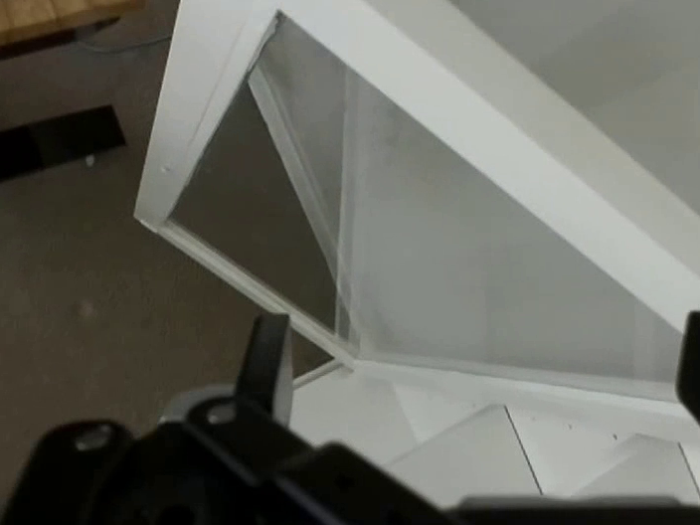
more distant of point (683, 137) / point (38, 311) ... point (38, 311)
point (45, 196) depth value ... 4.2 feet
range to point (304, 493) ... 0.3 feet
sensor-to-point (3, 117) distance ... 4.2 feet
real distance point (116, 410) to point (3, 117) ... 1.8 feet
camera range to point (116, 410) ... 4.3 feet
